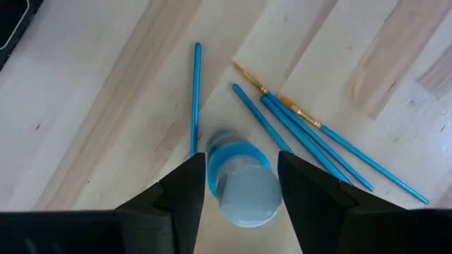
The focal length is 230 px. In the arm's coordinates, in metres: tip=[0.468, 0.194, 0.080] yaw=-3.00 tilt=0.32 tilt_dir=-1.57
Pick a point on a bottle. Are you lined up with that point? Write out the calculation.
Bottle: at (244, 183)
Spot straight below the gripper: (247, 164)
Gap right in the image ≈ -0.004 m
Gap up in the image ≈ -0.004 m
Image right, in the arm's axes = (cos(yaw), sin(yaw)) = (cos(-3.00), sin(-3.00)) = (-0.990, -0.141)
Image up, in the arm's axes = (-sin(yaw), cos(yaw)) = (0.141, -0.990)
Move = gap right × image right + gap up × image up = -0.004 × (-0.990, -0.141) + (-0.004) × (0.141, -0.990) = (0.003, 0.005) m
New position = tip + move = (0.468, 0.194) + (0.003, 0.005) = (0.471, 0.199) m
Distance to move = √(0.003² + 0.005²) = 0.006 m
Lined up (within 0.02 m)? 0.006 < 0.02, so yes
